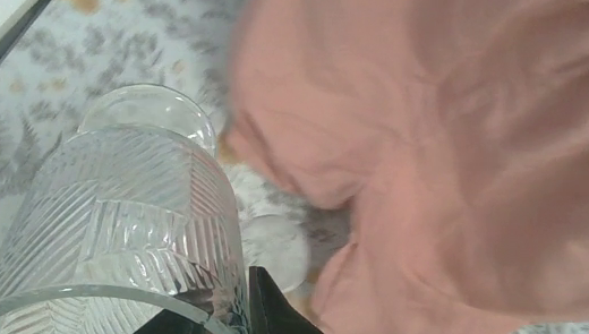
**Question:** Is the camera more than 100 centimetres away from the spot at pixel (246,60)? True or false?
**Answer:** False

**Question:** Along the viewing direction, how far away is the spot at pixel (381,182) in centimeters? Reply in plain English.
**Answer:** Seen from the camera, the spot at pixel (381,182) lies at a depth of 50.9 centimetres.

**Question:** So how far away from us is the spot at pixel (321,116) in this picture in centimeters? Reply in plain English.
**Answer:** Along the camera's viewing axis, the spot at pixel (321,116) is 48.9 centimetres out.

**Question:** Depth reading at the spot at pixel (216,315) in centimeters? Reply in plain English.
**Answer:** The distance between the lens and the spot at pixel (216,315) is 10.6 centimetres.

**Question:** I want to know how far the spot at pixel (407,331) is from the camera. Answer in centimeters. Reply in plain English.
**Answer:** Measured from the camera, the spot at pixel (407,331) is 55.4 centimetres away.

**Question:** How far from the camera would you say the spot at pixel (41,99) is in centimeters? Reply in plain English.
**Answer:** The range from the camera to the spot at pixel (41,99) is 47.8 centimetres.

**Question:** depth of the spot at pixel (323,177)
Answer in centimeters. Reply in plain English.
**Answer:** From where the picture was taken, the spot at pixel (323,177) is about 51.3 centimetres away.

